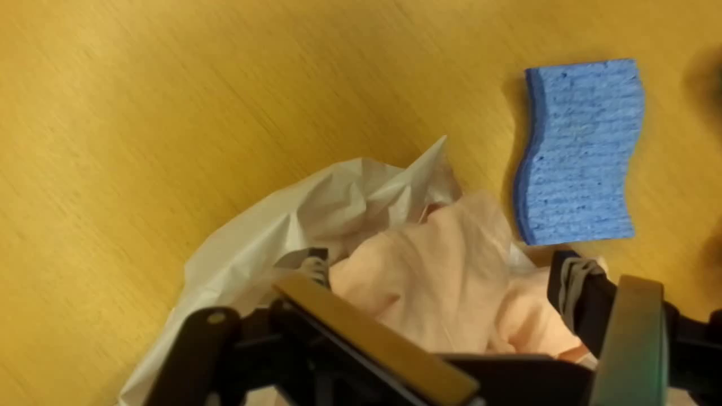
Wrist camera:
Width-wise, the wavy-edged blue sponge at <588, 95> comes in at 6 cm.
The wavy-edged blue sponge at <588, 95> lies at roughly 25 cm from the camera.
